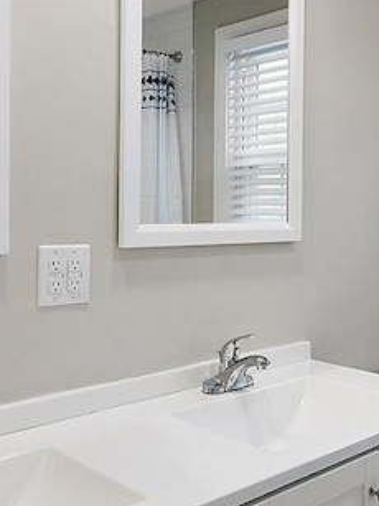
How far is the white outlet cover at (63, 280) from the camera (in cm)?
153.8
